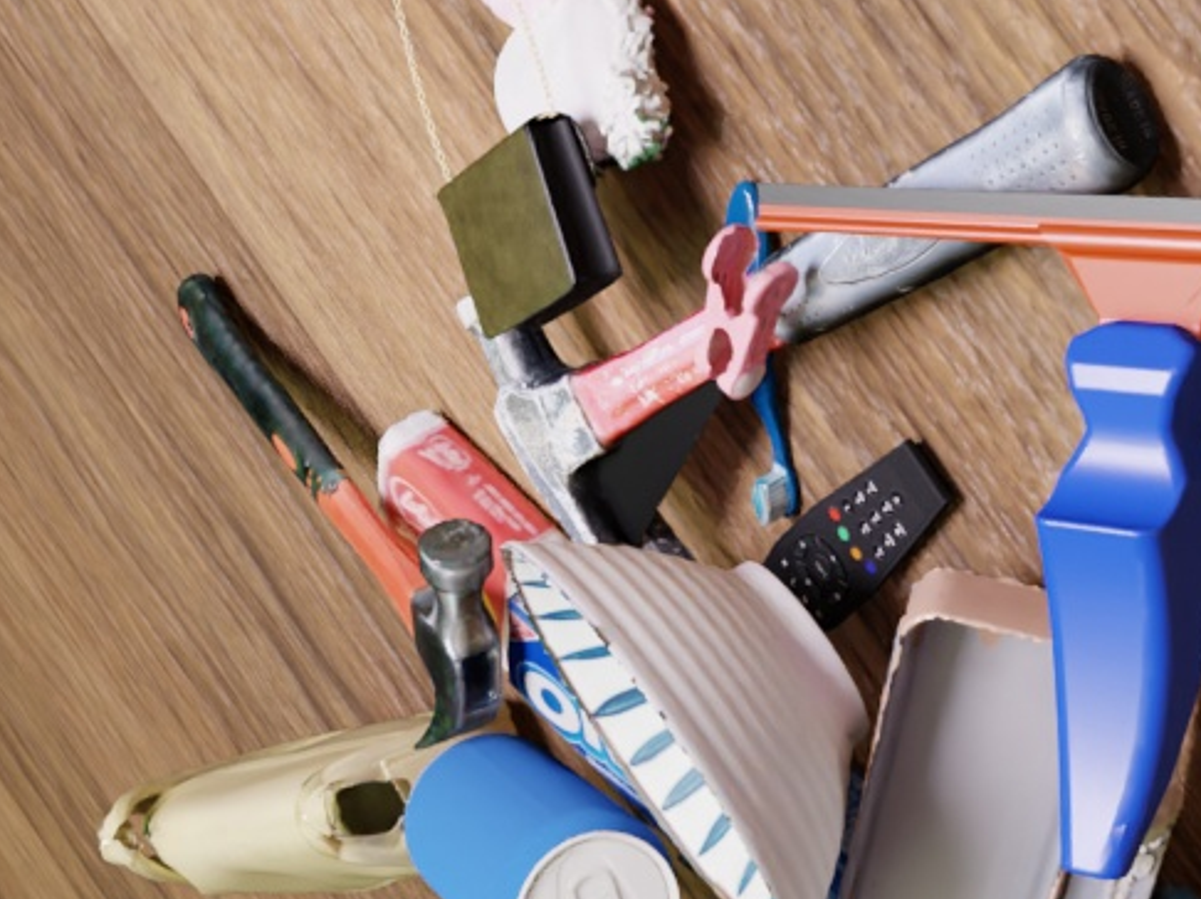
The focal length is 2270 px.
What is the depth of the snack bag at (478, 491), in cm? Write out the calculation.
Edge pixels: (383, 433), (531, 637)
True size ≈ 11.2 cm
Size in pixels = √((531 - 383)² + (637 - 433)²) = 252 px
Distance = focal length × true size / size in pixels = 2270 × 11.2 / 252 = 100.9 cm
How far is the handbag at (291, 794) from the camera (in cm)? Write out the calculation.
Edge pixels: (98, 825), (442, 757)
True size ≈ 17.2 cm
Size in pixels = √((442 - 98)² + (825 - 757)²) = 351 px
Distance = focal length × true size / size in pixels = 2270 × 17.2 / 351 = 111.2 cm
